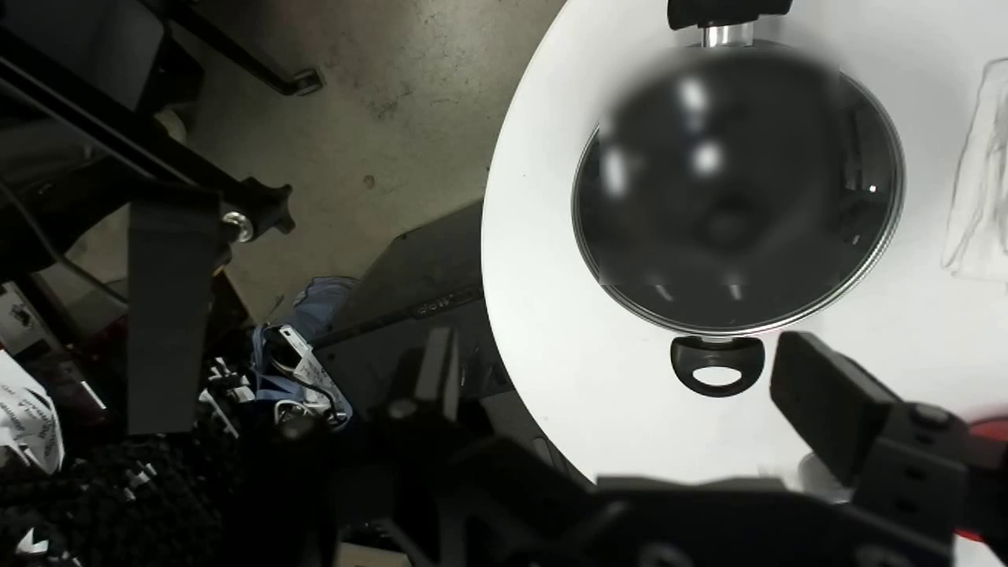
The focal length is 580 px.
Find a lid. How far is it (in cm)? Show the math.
Location: (740, 182)
Endpoints: (655, 82), (824, 305)
Size in the image = sqrt((824 - 655)^2 + (305 - 82)^2) = 280 px
Actual size: about 23.2 cm
Depth = focal length * actual size / size in the image = 580 * 23.2 / 280 = 48.1 cm
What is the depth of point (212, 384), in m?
1.547
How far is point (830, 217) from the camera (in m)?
0.465
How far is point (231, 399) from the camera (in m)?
1.578
